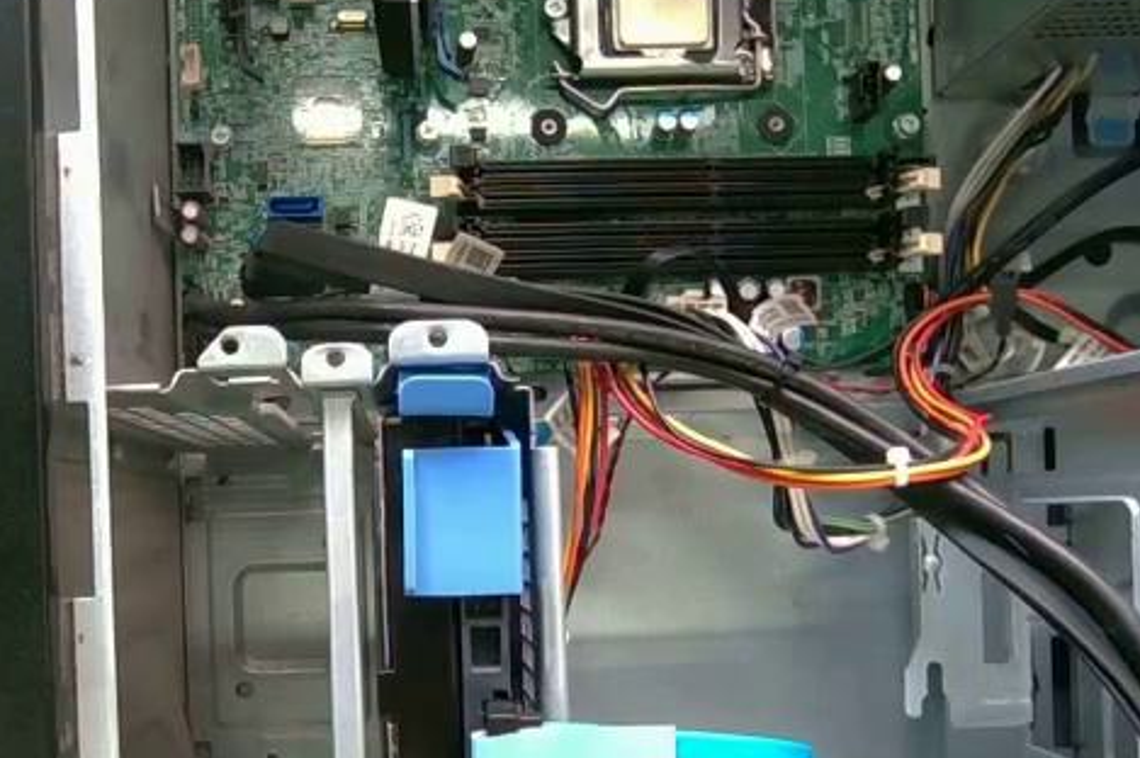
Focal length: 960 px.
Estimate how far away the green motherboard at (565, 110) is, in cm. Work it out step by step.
True span: about 24.4 cm
Endpoints: (176, 110), (922, 110)
Span in pixels = 922 - 176 = 746 px
Depth = focal length * true span / span in pixels = 960 * 24.4 / 746 = 31.4 cm
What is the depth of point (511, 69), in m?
0.310
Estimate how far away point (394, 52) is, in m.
0.270
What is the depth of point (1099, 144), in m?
0.324
